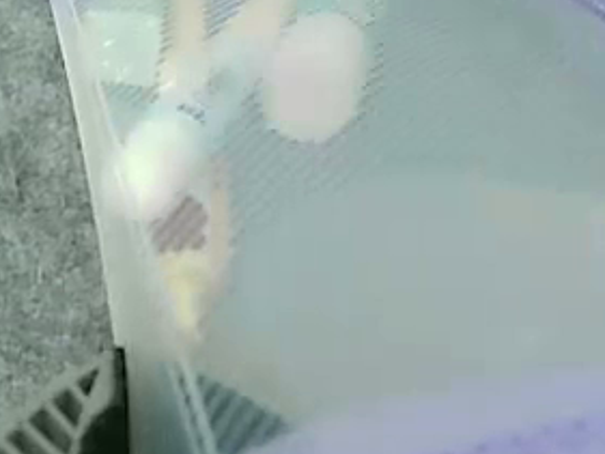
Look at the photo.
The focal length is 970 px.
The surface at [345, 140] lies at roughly 8.3 in from the camera.
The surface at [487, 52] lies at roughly 9.5 in from the camera.
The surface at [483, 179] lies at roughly 7.9 in from the camera.
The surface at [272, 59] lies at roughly 9.1 in from the camera.
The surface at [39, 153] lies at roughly 10.0 in from the camera.
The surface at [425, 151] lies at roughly 8.2 in from the camera.
